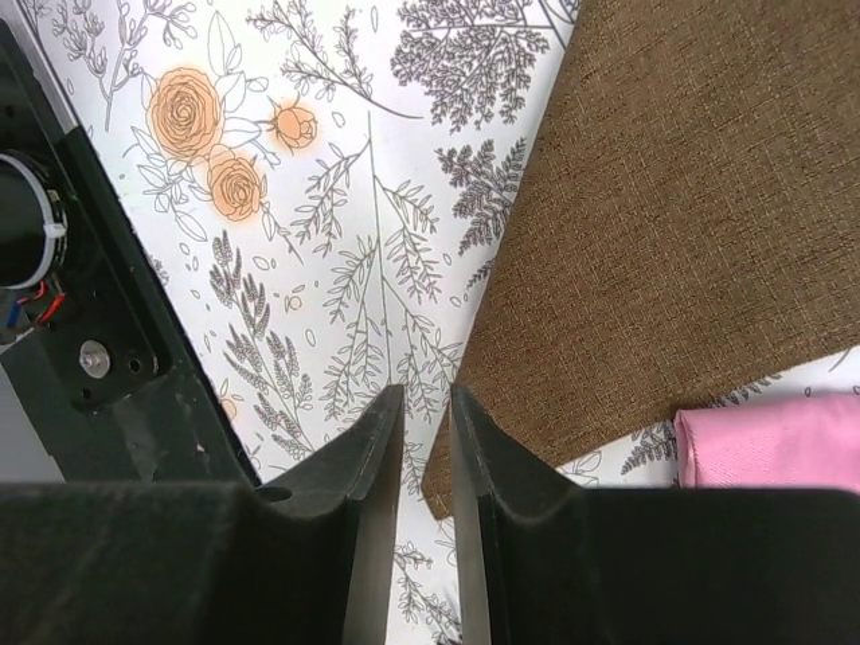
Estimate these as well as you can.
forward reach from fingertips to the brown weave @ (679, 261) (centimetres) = 5.2
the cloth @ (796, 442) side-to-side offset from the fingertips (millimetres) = right by 120
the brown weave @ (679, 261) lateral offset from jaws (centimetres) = right by 8.6
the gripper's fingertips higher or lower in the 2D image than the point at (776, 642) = higher
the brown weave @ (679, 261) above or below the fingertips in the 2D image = above
